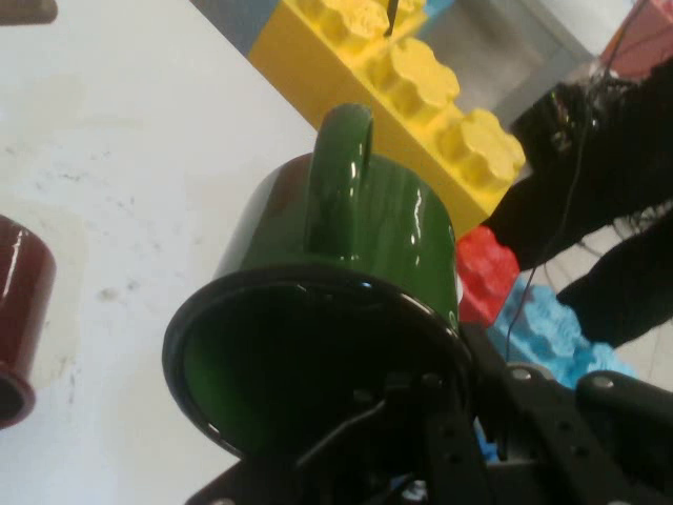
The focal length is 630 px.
If you stretched a string from the surface at <414, 51> straight to the surface at <103, 375>, how long would it be?
A. 107.3 cm
B. 243.0 cm
C. 71.3 cm
D. 161.5 cm
C
Measure the surface at <138, 277> to the surface at <72, 290>, straight line.
A. 5.0 cm
B. 1.9 cm
C. 3.1 cm
D. 8.0 cm
A
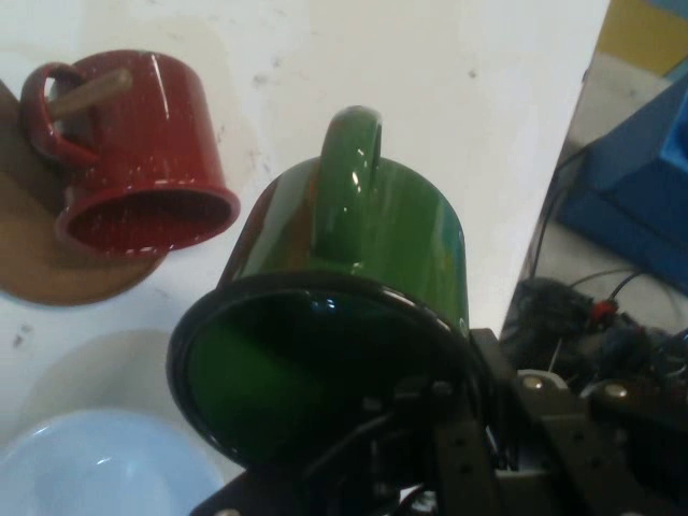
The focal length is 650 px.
If you stretched a string from the surface at <340, 221> straight to the surface at <63, 284>, how long would it be?
A. 32.5 cm
B. 208.3 cm
C. 60.4 cm
D. 112.2 cm
A
Measure the surface at <181, 47> to the surface at <201, 132>, straight line.
A. 32.2 cm
B. 15.3 cm
C. 67.7 cm
B
